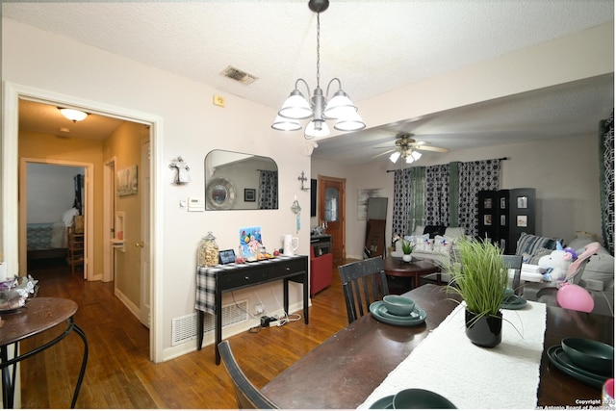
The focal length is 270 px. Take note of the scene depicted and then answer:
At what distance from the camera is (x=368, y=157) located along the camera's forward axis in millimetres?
6039

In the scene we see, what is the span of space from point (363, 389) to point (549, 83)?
2.29 m

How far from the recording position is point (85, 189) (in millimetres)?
4621

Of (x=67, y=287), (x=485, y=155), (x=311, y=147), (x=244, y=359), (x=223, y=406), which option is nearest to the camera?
(x=223, y=406)

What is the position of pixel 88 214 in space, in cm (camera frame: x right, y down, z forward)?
(-376, 15, 461)

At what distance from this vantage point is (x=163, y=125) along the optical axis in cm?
230

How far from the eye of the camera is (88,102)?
1.94 meters

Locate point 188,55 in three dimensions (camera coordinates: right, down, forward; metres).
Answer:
(-0.92, -1.15, 2.07)

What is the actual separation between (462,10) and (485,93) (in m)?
0.77

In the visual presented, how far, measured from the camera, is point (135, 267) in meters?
3.28

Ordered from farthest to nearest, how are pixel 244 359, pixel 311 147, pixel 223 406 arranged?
pixel 311 147 > pixel 244 359 > pixel 223 406

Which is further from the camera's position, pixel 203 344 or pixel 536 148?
pixel 536 148

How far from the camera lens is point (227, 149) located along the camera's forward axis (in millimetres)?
2754

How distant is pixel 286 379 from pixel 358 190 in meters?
6.34

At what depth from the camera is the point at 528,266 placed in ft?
8.75

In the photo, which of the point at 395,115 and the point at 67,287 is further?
the point at 67,287

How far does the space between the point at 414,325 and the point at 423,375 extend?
403 mm

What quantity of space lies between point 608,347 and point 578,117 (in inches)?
152

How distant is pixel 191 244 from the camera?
8.12ft

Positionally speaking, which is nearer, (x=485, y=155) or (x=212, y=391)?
(x=212, y=391)

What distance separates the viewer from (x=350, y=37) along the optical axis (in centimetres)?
186

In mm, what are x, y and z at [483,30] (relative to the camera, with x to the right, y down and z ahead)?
(1152, -1149, 1772)

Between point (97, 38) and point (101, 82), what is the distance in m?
0.28
